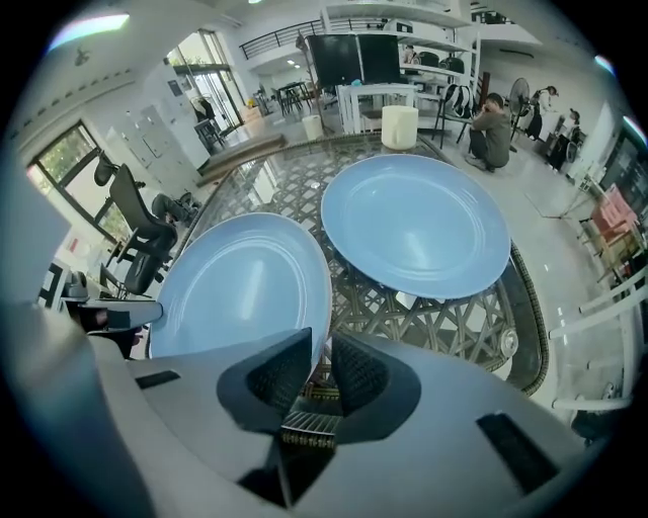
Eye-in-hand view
The spot at pixel (336, 117) closer than 110 cm to the lens? -> no
What distance separates the spot at pixel (211, 234) from the camera? I need it in centimeters. A rough figure will do. -> 17 cm.
I want to know how far the spot at pixel (323, 214) is from the camera. I need it in centimeters. A rough figure will do. -> About 18 cm.
how far is it the spot at pixel (383, 124) to the spot at pixel (242, 312)
I need it in centimeters. A rough figure will do. -> I'd say 45 cm.
how far between the spot at pixel (323, 214) and the spot at pixel (336, 117)
I need it in centimeters. A rough figure will do. -> My estimate is 290 cm.
distance camera the spot at pixel (267, 182)
I need it in centimeters. A rough figure will do. -> Looks like 35 cm.
